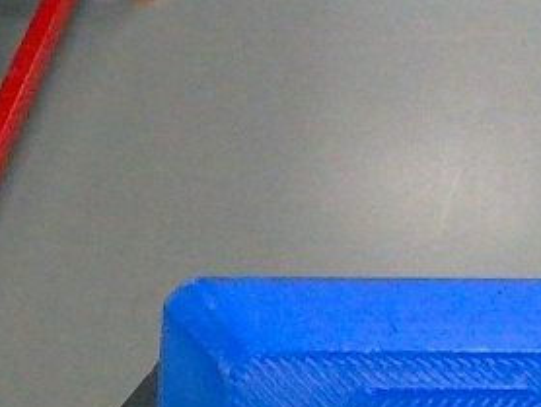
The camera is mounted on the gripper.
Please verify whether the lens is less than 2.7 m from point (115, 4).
yes
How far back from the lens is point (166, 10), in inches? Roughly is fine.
63 in
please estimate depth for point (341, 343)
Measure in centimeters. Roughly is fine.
7 cm
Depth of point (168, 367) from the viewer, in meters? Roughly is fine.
0.07 m
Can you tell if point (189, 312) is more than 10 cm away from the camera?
no
